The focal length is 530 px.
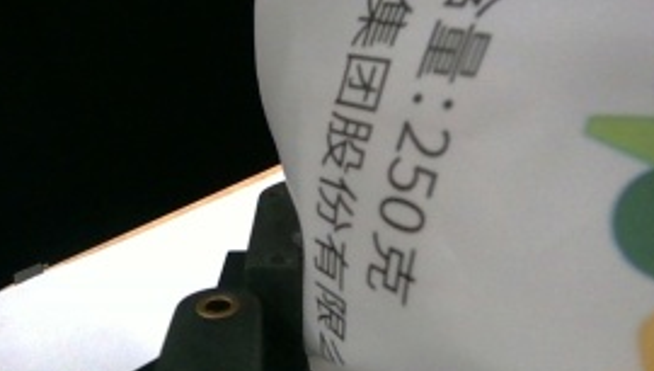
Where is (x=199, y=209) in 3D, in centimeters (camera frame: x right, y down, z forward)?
(-9.7, 1.9, 40.0)

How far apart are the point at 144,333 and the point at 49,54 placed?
0.470m

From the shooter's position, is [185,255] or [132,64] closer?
[185,255]

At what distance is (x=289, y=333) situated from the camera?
3.49 inches

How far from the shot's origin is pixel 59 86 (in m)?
0.642

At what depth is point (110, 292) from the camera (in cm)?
32.8

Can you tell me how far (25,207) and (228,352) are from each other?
28.95 inches

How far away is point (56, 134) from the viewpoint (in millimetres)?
668

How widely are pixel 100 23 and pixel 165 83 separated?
108 millimetres

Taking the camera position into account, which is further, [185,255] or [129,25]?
[129,25]

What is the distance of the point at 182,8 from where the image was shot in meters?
0.661

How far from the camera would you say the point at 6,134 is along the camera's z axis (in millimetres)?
643

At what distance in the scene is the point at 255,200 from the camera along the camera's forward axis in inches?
15.73

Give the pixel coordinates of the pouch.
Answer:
[575,180]

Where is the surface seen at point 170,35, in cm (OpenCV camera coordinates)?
(-20.0, -19.2, 66.9)

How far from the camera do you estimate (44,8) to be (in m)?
0.598

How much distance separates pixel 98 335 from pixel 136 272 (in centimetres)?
5.5
